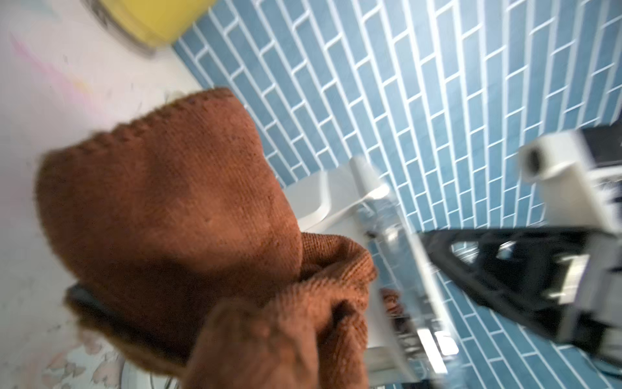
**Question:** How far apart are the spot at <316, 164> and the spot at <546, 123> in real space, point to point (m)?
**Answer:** The actual distance between the spot at <316, 164> and the spot at <546, 123> is close to 0.583 m.

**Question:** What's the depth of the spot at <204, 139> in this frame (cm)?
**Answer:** The spot at <204, 139> sits 6.2 cm from the camera.

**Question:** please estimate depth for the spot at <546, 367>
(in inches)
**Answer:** The camera sees the spot at <546, 367> at a depth of 22.5 in.

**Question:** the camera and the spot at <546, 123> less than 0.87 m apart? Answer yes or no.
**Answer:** Yes

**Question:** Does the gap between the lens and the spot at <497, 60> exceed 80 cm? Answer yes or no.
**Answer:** No

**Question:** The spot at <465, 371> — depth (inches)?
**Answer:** The distance between the lens and the spot at <465, 371> is 25.5 in.

